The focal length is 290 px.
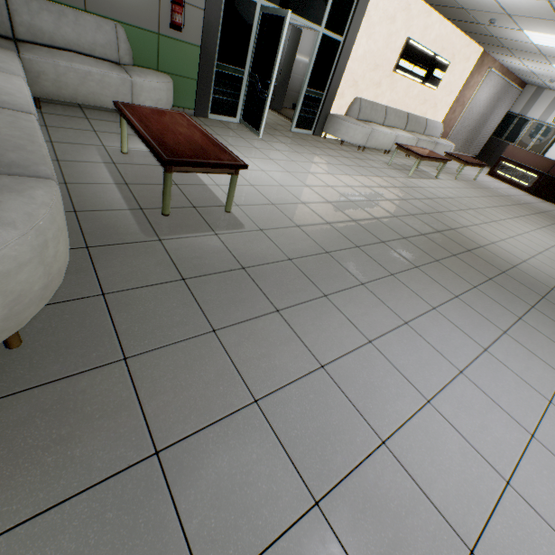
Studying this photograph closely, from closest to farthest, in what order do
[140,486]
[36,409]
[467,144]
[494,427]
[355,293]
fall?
[140,486] < [36,409] < [494,427] < [355,293] < [467,144]

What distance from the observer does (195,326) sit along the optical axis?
5.79 feet

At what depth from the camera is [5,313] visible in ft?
3.78

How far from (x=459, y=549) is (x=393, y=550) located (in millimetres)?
324

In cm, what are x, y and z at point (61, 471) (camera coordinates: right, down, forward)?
(-81, 72, 108)

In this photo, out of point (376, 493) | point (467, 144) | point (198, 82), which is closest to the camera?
point (376, 493)

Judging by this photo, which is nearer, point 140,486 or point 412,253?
point 140,486

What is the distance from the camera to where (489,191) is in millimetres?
8551

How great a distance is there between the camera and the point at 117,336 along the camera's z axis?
1.56m

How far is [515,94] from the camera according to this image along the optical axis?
477 inches

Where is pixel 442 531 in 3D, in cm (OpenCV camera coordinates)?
(73, 112, 129)

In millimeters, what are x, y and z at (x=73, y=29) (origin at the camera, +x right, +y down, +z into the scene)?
(-2767, -3368, 3856)

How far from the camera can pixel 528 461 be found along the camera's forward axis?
1706 millimetres

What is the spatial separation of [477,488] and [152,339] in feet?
6.14

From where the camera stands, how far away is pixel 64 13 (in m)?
3.77

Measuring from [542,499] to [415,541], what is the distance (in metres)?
0.88

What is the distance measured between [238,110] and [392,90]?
4912mm

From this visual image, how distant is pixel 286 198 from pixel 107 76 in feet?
9.68

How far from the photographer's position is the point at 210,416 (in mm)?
1383

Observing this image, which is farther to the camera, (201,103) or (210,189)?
(201,103)

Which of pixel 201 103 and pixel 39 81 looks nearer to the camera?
pixel 39 81

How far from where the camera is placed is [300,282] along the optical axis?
2415 mm

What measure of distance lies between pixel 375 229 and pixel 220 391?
304cm
